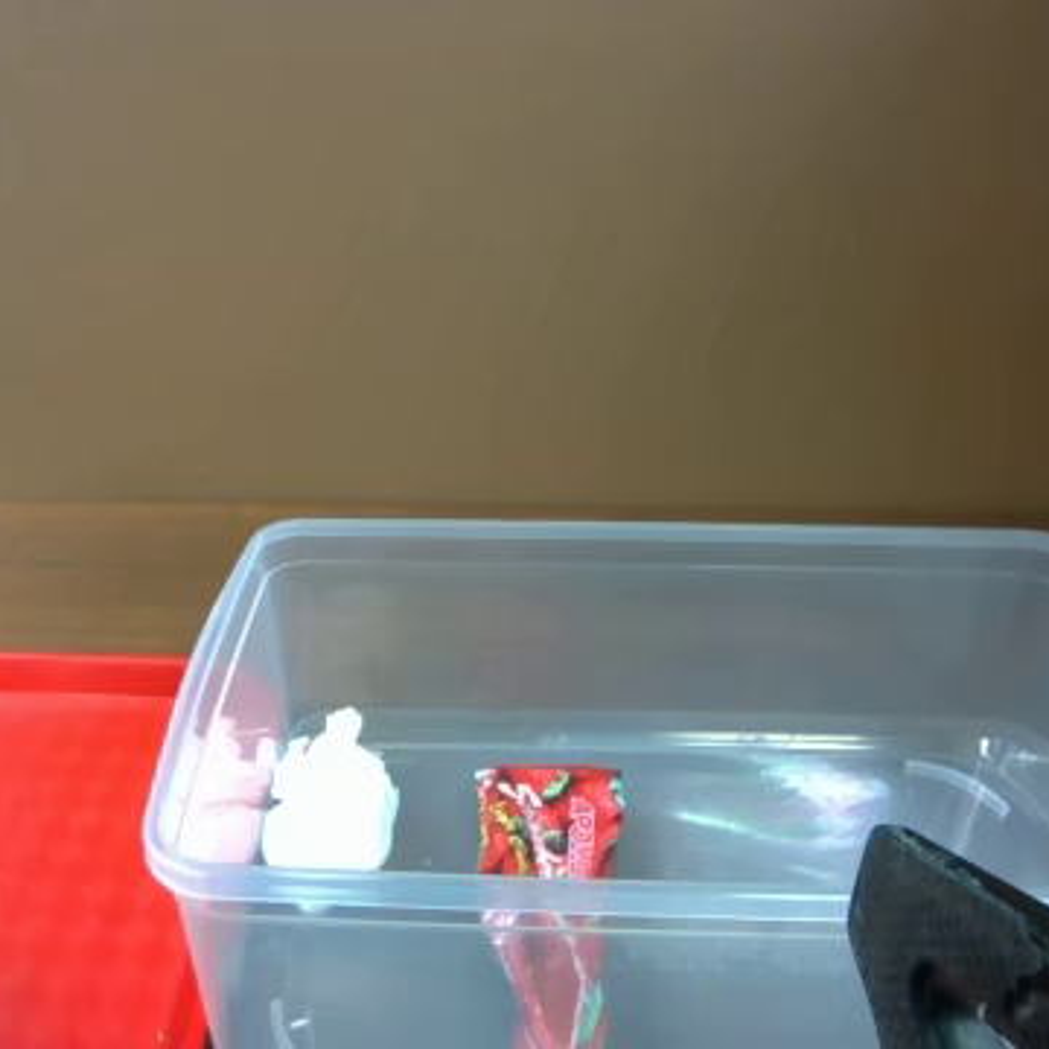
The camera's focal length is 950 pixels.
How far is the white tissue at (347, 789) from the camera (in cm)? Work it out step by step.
Physical size ≈ 4.6 cm
Edges: (271, 786), (393, 792)
Size in the image = √((393 - 271)² + (792 - 786)²) = 122 px
Depth = focal length · physical size / size in the image = 950 · 4.6 / 122 = 35.8 cm
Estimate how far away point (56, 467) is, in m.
0.637
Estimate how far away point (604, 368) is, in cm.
59.6
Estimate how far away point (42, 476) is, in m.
0.639
